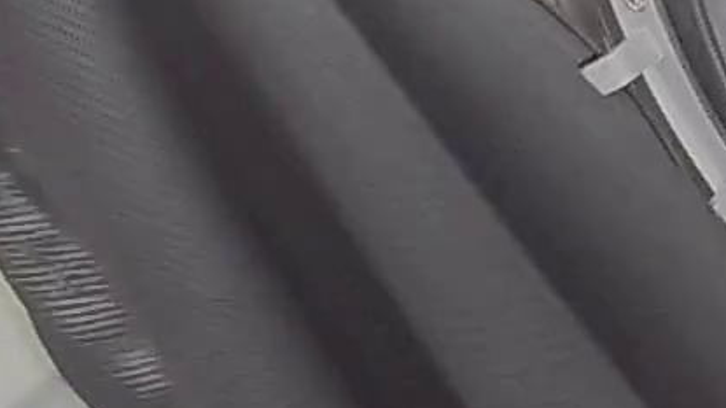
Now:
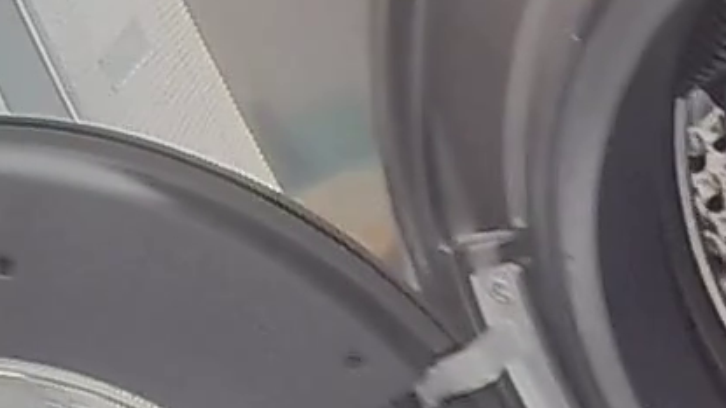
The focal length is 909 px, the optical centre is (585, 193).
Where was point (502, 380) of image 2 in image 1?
[639, 85]
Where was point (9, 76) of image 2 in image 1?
out of view
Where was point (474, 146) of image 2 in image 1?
out of view
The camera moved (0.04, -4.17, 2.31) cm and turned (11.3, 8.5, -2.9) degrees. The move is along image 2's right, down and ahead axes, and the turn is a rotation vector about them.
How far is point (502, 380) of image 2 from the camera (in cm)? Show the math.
Match in image 1: (639, 85)
Lens distortion: small
Corrected for the turn = (639, 85) rotated by (-11.3, -8.5, 2.9) degrees = (504, 265)
Disparity in y = 265 − 380 = -115 px
Pixels from centre = 265 − 193 = 72 px
Depth = (focal length × move down − pixels from centre × move ahead) / disparity = (909 × (-4.17) − 72 × 2.31) / (-115) = (-3790.53 − 166.32) / (-115) = -3956.85 / (-115) = 34.4 cm
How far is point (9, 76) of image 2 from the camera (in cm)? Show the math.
Match in image 1: out of view, so can't triangulate
Depth ≈ 226.3 cm
